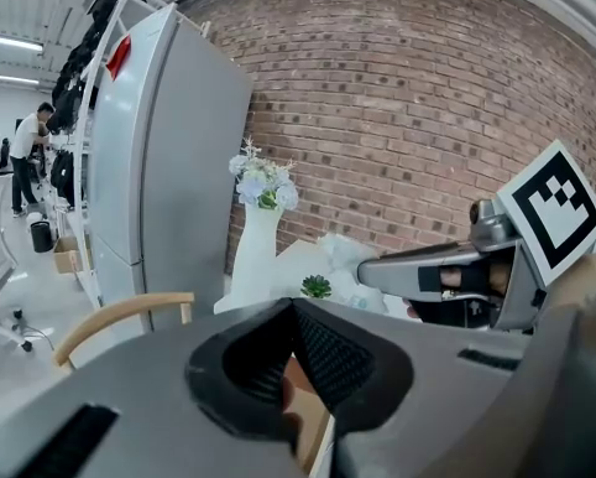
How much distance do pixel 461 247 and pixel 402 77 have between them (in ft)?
3.040

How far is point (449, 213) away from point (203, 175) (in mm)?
1081

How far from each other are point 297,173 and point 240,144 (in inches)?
13.13

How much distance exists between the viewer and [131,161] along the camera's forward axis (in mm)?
392

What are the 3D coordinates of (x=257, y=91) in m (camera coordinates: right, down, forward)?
(-0.218, -0.800, 0.809)

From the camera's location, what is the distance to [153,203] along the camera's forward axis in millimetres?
522

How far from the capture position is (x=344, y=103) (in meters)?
0.708

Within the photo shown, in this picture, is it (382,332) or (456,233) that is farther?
(456,233)

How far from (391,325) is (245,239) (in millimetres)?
321

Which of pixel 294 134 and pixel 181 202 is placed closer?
pixel 181 202

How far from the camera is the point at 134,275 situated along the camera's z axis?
51.4cm

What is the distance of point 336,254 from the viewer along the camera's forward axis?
0.544 ft

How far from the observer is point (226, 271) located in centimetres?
114.7

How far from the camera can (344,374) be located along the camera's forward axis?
72mm

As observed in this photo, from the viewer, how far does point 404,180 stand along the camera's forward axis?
0.724 m

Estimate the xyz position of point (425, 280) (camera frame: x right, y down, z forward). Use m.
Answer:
(0.094, 0.033, 0.126)

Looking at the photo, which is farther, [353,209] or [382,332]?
[353,209]

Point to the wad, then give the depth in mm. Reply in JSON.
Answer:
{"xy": [349, 259], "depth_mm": 173}
